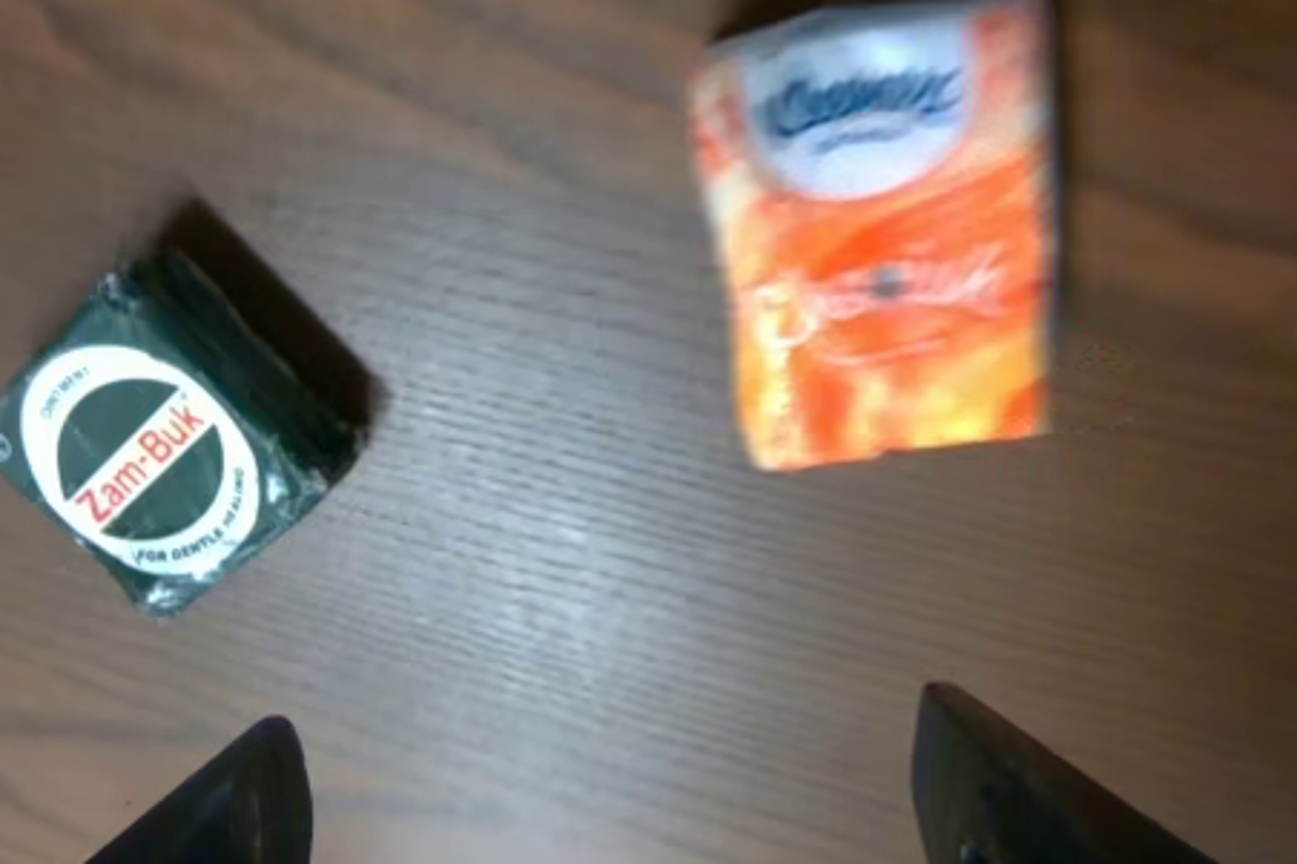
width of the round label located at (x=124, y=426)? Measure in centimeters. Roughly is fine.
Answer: 5
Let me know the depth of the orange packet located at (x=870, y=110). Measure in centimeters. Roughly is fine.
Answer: 14
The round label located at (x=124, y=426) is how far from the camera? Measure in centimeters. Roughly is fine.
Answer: 20
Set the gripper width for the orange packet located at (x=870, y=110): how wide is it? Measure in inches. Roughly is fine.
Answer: 2
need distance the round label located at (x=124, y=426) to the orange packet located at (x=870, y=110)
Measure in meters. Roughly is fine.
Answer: 0.16
